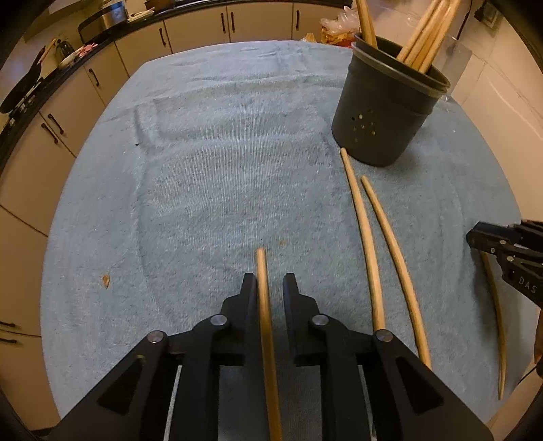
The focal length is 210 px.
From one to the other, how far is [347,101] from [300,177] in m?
0.07

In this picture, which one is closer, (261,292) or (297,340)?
(297,340)

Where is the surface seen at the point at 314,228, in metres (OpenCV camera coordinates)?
(0.031, 0.002, 0.143)

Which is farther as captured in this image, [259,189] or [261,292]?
[259,189]

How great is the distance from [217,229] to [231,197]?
27 millimetres

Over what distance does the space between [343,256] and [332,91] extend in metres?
0.21

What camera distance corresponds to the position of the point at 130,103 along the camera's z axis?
0.21 metres

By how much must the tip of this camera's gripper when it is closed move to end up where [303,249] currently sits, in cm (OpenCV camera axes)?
(2.2, -1.9, 0.7)

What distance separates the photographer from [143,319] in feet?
0.38

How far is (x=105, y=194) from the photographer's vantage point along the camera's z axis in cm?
15.2

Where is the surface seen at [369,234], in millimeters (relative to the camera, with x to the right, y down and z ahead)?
(70, 6, 136)

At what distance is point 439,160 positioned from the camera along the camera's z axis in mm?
178

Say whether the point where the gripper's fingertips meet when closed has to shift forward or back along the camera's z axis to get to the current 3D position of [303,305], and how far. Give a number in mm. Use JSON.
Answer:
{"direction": "back", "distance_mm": 40}

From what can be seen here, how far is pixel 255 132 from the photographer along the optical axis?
0.585ft

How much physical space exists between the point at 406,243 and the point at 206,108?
23.4cm

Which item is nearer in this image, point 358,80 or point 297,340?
point 297,340

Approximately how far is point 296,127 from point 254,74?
12.9 centimetres

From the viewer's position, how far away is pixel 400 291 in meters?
0.12

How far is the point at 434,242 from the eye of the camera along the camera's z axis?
140 mm

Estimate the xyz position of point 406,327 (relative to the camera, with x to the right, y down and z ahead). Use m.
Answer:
(0.099, 0.073, 0.114)

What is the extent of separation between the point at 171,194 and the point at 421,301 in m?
0.21

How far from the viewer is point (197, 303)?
4.79 inches

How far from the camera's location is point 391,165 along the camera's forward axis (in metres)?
0.17

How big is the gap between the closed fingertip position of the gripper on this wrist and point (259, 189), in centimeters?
6.7

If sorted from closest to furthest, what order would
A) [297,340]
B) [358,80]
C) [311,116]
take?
[297,340]
[358,80]
[311,116]

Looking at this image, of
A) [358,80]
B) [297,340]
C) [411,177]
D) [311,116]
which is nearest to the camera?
[297,340]

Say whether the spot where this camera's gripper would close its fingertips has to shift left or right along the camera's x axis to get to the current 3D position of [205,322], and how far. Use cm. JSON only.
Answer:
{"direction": "left", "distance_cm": 2.5}
